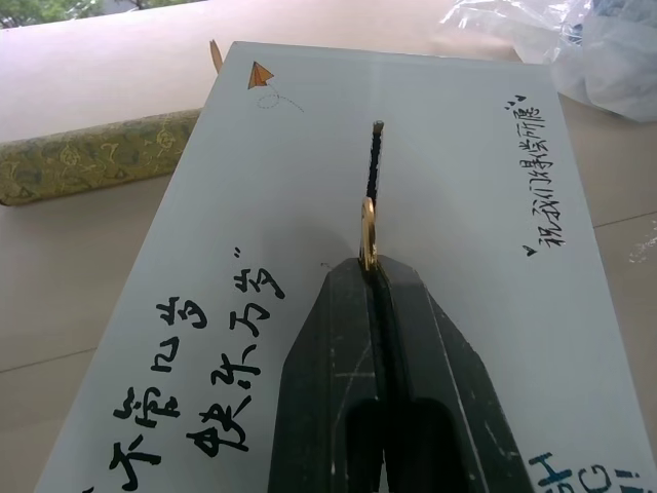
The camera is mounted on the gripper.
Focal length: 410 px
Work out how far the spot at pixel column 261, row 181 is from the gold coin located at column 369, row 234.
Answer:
approx. 4.4 cm
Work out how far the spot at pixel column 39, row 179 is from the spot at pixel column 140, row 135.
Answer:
approx. 7.8 cm
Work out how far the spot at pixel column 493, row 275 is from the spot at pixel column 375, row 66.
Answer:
approx. 9.3 cm
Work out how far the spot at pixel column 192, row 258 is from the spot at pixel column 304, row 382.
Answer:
approx. 6.4 cm
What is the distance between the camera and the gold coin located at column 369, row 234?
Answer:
approx. 9.9 cm
